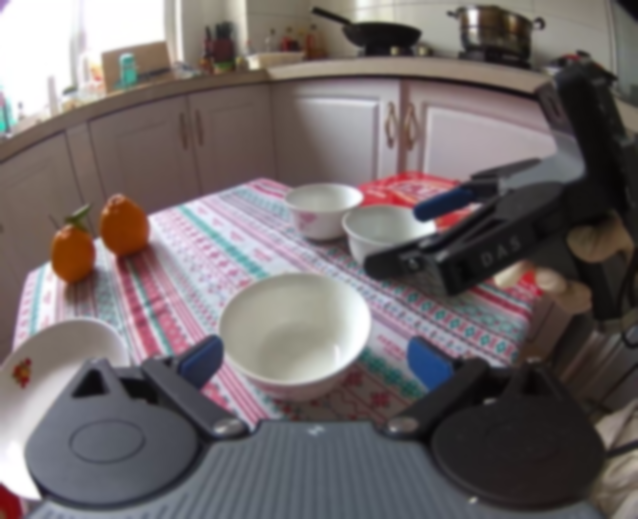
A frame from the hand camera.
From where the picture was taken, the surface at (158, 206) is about one thousand two millimetres away.
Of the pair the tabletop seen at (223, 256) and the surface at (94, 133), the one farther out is the surface at (94, 133).
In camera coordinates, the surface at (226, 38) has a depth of one thousand one hundred sixty-seven millimetres.
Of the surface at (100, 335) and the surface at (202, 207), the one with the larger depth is the surface at (202, 207).
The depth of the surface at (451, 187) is six hundred twenty-five millimetres.
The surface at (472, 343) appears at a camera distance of two hundred forty-six millimetres.
